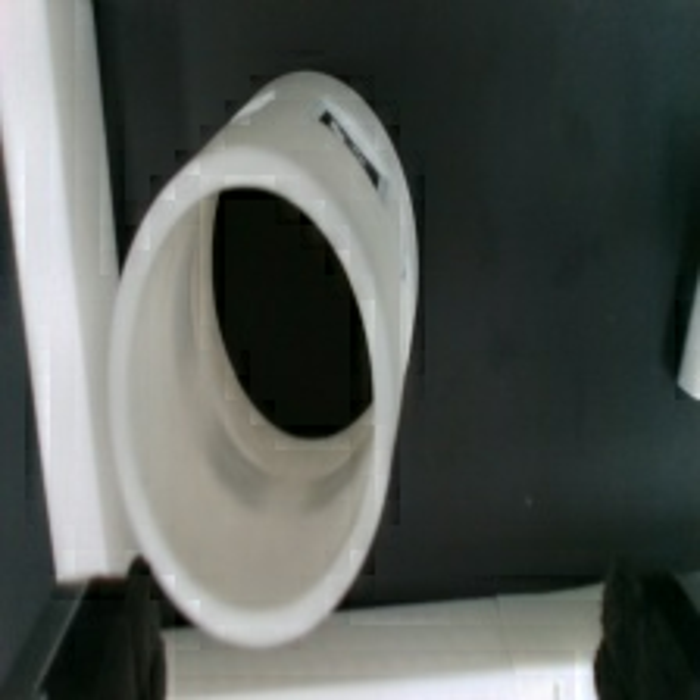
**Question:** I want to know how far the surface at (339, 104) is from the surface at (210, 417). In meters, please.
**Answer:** 0.070

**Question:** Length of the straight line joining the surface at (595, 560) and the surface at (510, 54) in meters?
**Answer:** 0.124

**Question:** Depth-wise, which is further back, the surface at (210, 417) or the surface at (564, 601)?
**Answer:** surface at (564, 601)

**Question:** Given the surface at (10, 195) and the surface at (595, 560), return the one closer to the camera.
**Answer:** surface at (10, 195)

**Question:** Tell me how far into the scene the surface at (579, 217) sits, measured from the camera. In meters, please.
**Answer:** 0.194

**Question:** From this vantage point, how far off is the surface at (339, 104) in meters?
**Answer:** 0.162

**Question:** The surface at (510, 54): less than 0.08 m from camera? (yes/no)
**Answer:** no

